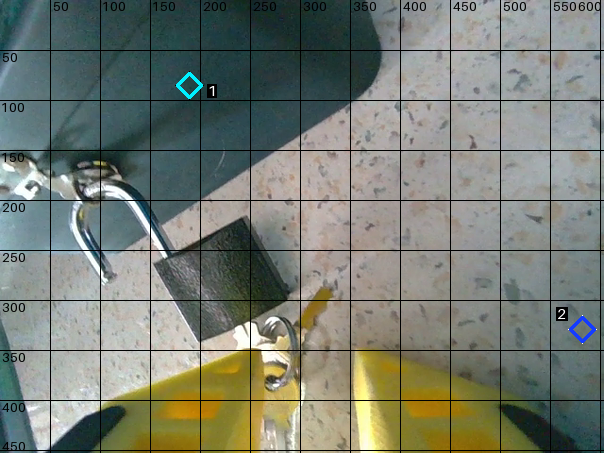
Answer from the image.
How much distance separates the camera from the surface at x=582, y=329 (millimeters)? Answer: 70
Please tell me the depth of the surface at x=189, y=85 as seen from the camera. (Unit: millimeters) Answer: 82
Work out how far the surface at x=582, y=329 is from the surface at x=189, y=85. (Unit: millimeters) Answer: 95
